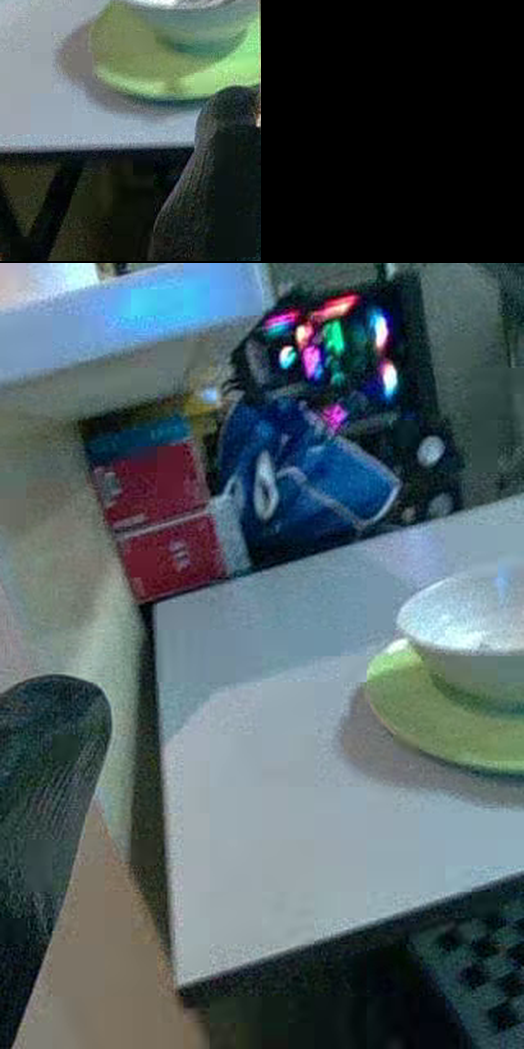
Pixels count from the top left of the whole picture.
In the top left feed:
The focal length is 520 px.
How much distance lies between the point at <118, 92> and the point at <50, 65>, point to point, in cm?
8 cm
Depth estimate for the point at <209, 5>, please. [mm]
349 mm
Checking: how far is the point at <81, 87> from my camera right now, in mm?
416 mm
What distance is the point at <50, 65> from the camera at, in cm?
45 cm
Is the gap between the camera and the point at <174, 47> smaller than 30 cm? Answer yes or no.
No
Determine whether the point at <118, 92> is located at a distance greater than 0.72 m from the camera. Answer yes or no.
No
